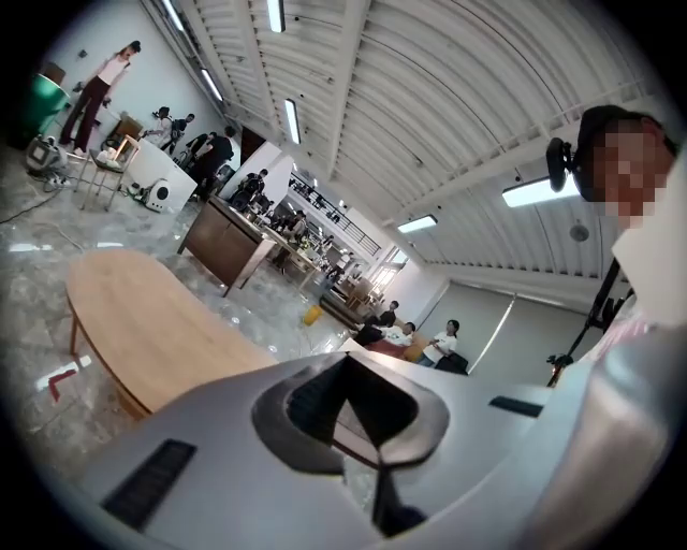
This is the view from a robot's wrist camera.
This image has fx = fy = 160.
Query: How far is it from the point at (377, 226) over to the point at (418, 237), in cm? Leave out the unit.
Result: 101.3
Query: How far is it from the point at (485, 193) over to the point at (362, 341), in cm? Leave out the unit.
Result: 255.1
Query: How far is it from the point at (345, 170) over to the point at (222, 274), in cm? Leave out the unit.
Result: 305.2
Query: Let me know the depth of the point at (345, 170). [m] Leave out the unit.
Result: 3.076
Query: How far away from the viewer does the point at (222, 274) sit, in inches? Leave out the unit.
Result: 51.3
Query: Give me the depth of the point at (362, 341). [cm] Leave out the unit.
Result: 232.0
